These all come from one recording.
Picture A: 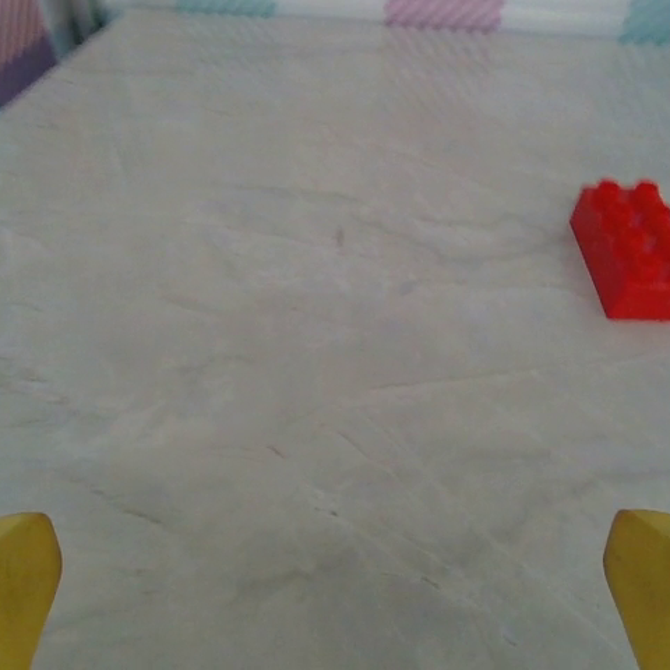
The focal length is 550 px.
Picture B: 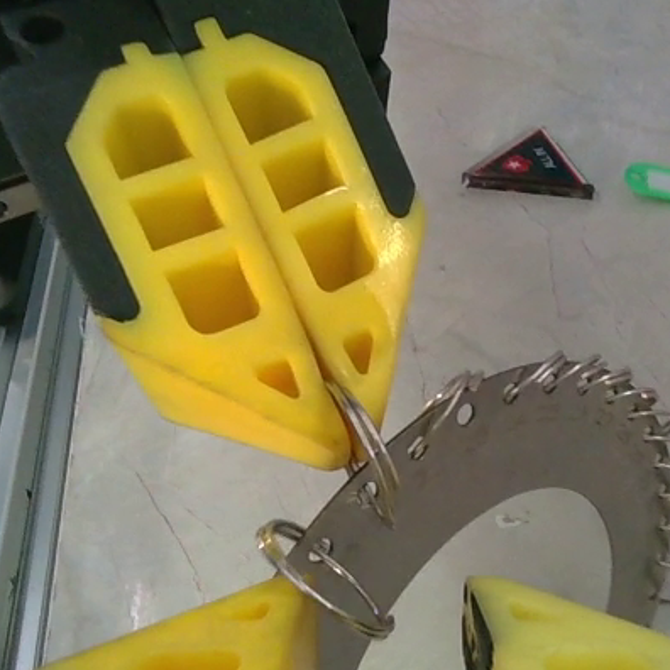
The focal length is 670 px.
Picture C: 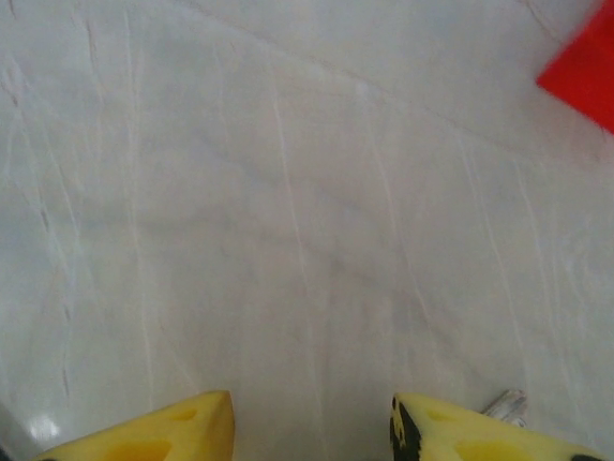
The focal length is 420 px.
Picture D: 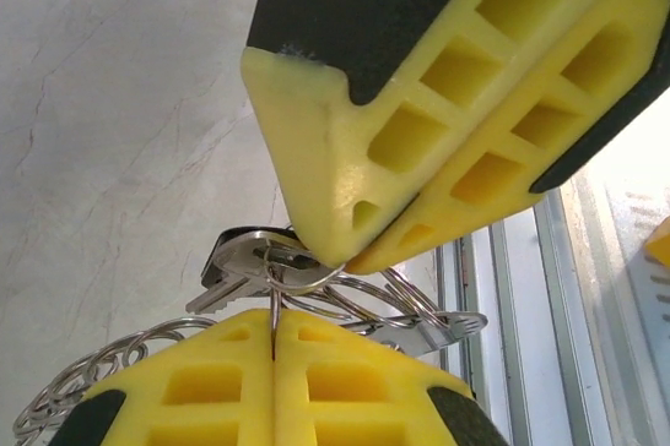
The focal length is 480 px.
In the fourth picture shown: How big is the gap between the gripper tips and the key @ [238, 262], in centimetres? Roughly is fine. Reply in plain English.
The key @ [238, 262] sits 2 centimetres from the gripper's fingertips.

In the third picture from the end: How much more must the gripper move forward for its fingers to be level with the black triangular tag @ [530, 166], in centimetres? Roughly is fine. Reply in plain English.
The fingertips would draw level with the black triangular tag @ [530, 166] after a forward move of 30 centimetres.

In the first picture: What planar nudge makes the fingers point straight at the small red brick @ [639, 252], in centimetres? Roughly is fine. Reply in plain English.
The gripper is lined up with the small red brick @ [639, 252] once it moves 12 centimetres to the right and 1 centimetre up.

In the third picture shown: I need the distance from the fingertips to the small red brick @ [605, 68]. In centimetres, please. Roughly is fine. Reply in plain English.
From the end effector fingertips to the small red brick @ [605, 68] it is 10 centimetres.

